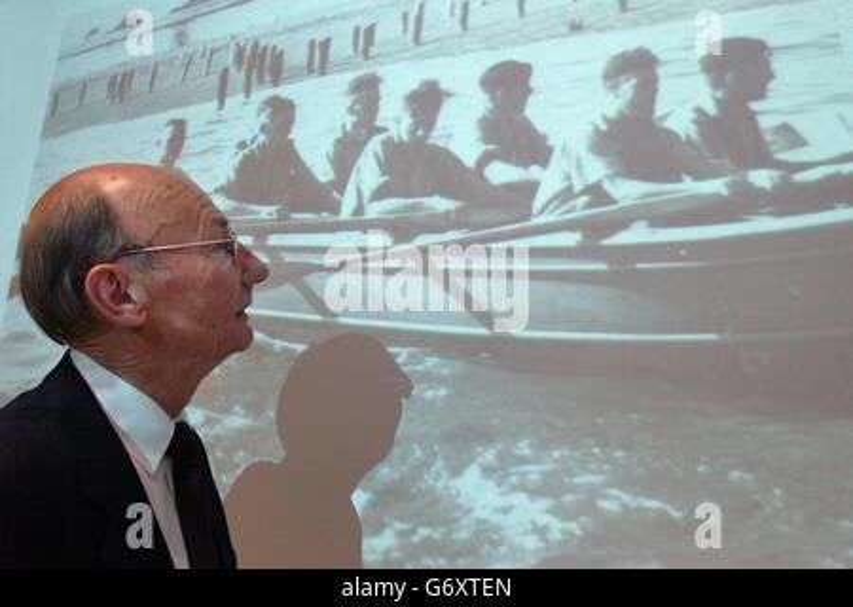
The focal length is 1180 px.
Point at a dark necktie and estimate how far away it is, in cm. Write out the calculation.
Pixel: (192, 497)
Endpoints: (181, 422), (203, 568)
Span in the image = sqrt((203 - 181)**2 + (568 - 422)**2) = 148 px
Physical span ~ 15.1 cm
Depth = focal length * physical span / span in the image = 1180 * 15.1 / 148 = 120.4 cm
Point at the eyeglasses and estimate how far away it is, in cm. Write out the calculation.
Pixel: (213, 245)
Endpoints: (110, 258), (243, 245)
Span in the image = sqrt((243 - 110)**2 + (258 - 245)**2) = 134 px
Physical span ~ 14.0 cm
Depth = focal length * physical span / span in the image = 1180 * 14.0 / 134 = 123.3 cm
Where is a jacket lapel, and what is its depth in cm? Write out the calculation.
Pixel: (107, 475)
Endpoints: (63, 357), (141, 566)
Span in the image = sqrt((141 - 63)**2 + (566 - 357)**2) = 223 px
Physical span ~ 21.1 cm
Depth = focal length * physical span / span in the image = 1180 * 21.1 / 223 = 111.7 cm
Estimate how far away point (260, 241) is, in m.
1.715
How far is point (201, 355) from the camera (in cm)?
120.5
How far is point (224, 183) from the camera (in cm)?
176.1
